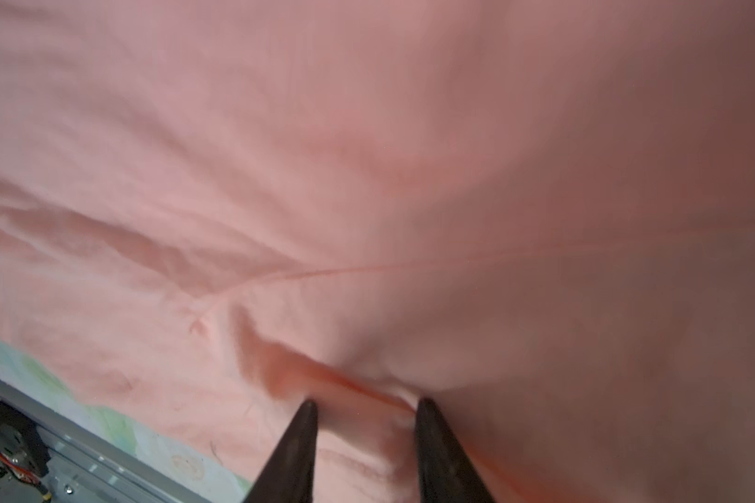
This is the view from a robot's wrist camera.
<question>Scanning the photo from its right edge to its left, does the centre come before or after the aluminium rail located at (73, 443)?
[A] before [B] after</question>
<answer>A</answer>
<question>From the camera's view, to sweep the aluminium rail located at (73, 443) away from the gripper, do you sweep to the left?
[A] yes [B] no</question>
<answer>A</answer>
